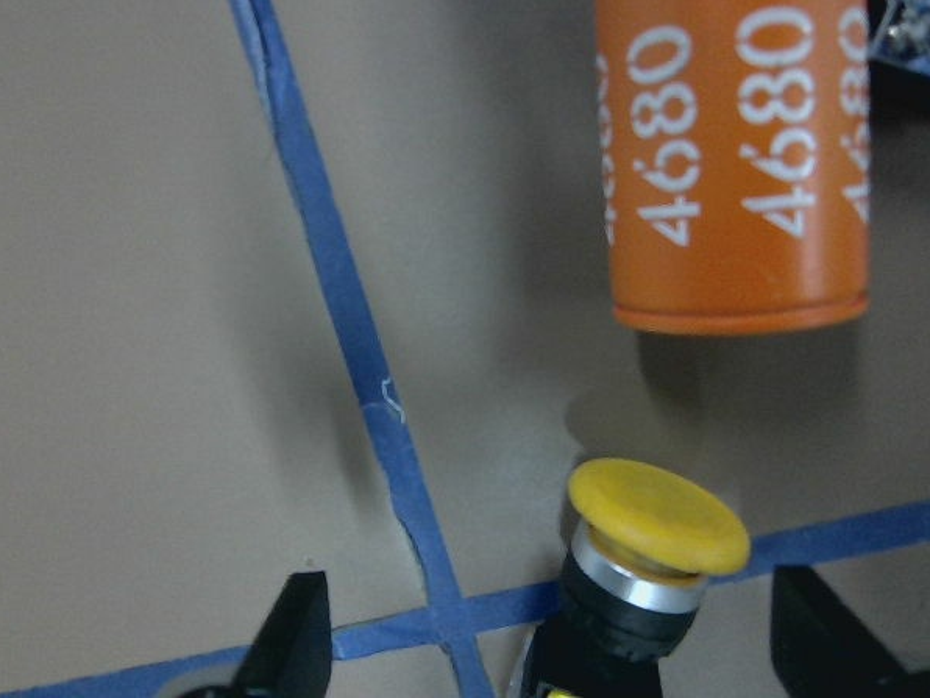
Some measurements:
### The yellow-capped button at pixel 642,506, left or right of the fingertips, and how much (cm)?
1.8 cm right

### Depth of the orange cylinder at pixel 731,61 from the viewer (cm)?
Roughly 10.9 cm

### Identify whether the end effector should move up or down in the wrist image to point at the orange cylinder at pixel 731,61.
Up

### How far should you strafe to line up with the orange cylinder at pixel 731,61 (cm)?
2.4 cm right

